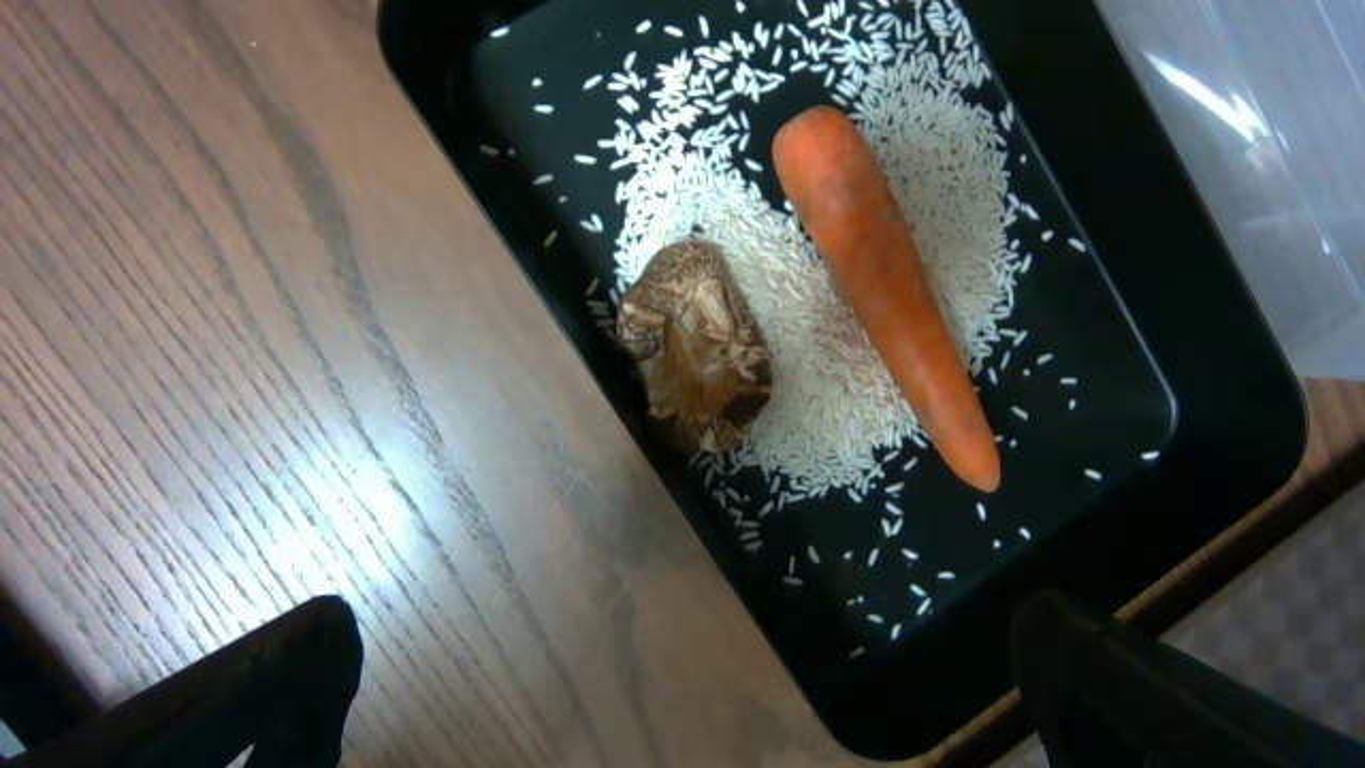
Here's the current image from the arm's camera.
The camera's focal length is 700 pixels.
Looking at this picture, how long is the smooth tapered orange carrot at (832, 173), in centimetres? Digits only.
13.5
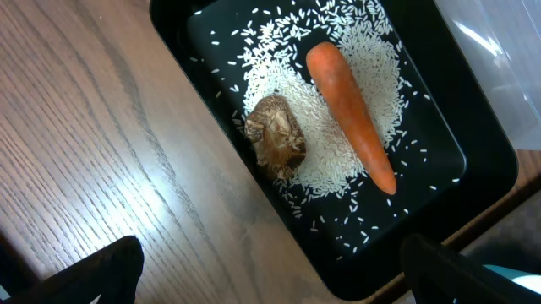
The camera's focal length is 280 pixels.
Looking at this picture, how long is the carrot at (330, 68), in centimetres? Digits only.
13.6
